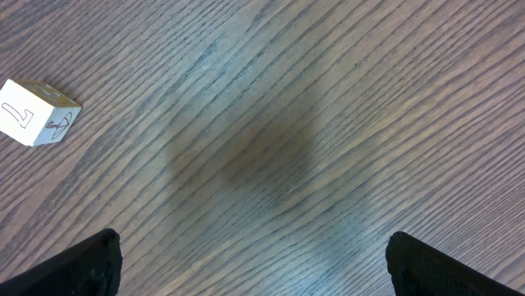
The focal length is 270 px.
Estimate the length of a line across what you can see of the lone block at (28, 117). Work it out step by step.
Physical size ≈ 4.1 cm
Edge pixels: (16, 139), (49, 85)
Size in the image = √((49 − 16)² + (139 − 85)²) = 63 px
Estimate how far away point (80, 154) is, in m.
0.194
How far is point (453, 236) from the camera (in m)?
0.218
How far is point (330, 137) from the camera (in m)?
0.201
